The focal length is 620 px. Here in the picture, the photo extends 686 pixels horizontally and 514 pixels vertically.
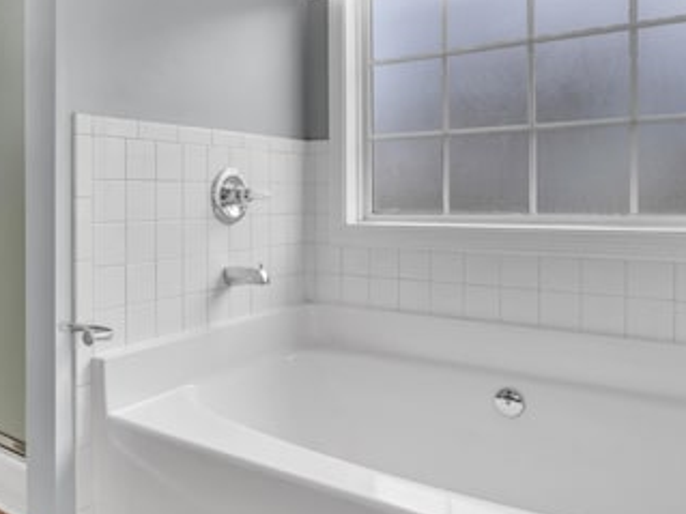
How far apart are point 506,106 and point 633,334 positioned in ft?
2.60

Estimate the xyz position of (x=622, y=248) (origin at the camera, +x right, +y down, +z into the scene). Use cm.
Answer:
(76, -3, 193)

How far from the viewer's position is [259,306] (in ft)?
6.99

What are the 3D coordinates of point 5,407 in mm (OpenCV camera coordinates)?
(-1180, 530, 2043)

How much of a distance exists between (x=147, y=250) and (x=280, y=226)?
677 millimetres

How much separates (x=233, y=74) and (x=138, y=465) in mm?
1222

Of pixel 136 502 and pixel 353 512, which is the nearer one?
pixel 353 512

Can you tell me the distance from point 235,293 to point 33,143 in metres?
0.82

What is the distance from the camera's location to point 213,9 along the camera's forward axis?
6.19ft

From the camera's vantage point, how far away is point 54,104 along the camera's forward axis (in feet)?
4.54

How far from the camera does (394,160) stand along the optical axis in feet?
7.73

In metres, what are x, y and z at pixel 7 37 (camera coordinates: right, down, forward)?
(-1.17, -0.76, 1.95)

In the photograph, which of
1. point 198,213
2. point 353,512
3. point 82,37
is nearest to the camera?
point 353,512

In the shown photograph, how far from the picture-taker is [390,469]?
6.70ft

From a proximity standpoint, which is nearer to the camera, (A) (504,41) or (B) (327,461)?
(B) (327,461)

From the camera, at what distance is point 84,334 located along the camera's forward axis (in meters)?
1.46

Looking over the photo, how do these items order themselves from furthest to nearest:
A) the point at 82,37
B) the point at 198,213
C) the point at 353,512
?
the point at 198,213, the point at 82,37, the point at 353,512

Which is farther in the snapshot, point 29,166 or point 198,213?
point 198,213

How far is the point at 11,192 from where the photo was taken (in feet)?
6.51

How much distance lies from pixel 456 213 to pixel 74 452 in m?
1.45

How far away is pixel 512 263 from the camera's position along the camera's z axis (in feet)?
6.83

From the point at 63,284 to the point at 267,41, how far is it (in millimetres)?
1172

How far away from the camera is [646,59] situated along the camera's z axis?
1.99 m
